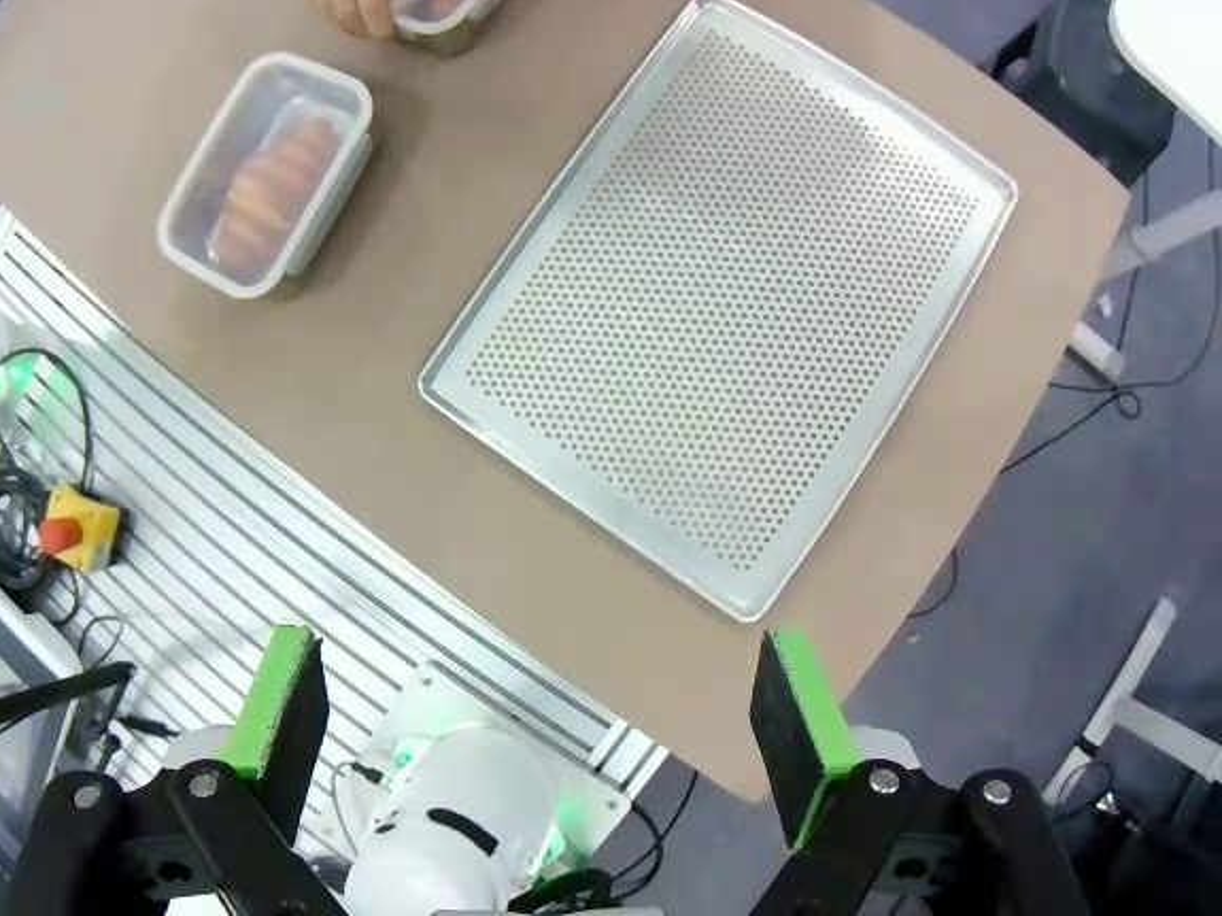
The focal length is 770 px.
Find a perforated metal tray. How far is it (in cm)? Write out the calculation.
Position in the image: (734, 302)
Edges: (559, 177), (896, 414)
Apparent size = √((896 - 559)² + (414 - 177)²) = 412 px
Real size ≈ 31.1 cm
Distance from the camera = focal length × real size / apparent size = 770 × 31.1 / 412 = 58.1 cm
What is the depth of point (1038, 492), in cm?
131.1
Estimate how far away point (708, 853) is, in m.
1.368
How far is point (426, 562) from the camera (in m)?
0.575
